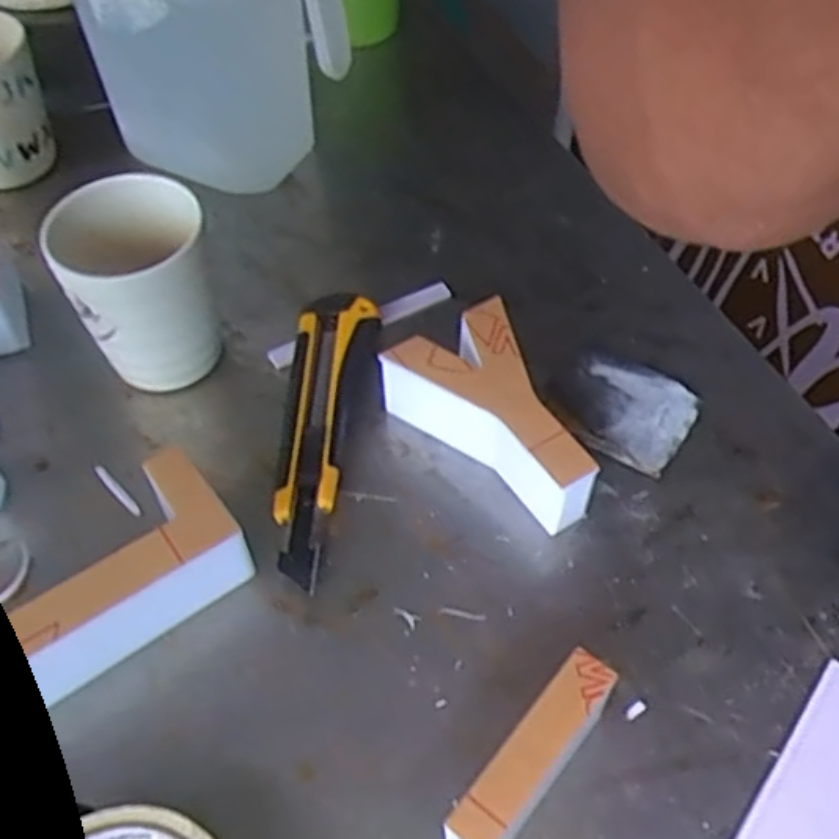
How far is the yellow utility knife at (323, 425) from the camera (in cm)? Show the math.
Edge pixels: (350, 293), (297, 585)
Real size parallel to the image plane: about 14.7 cm
Apparent size = sqrt((350 - 297)^2 + (585 - 293)^2) = 297 px
Focal length: about 880 px
Distance = focal length * real size / apparent size = 880 * 14.7 / 297 = 43.6 cm
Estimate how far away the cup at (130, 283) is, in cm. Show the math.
Edge pixels: (138, 173), (139, 390)
Real size parallel to the image plane: about 10.9 cm
Apparent size = sqrt((139 - 138)^2 + (390 - 173)^2) = 217 px
Distance = focal length * real size / apparent size = 880 * 10.9 / 217 = 44.2 cm
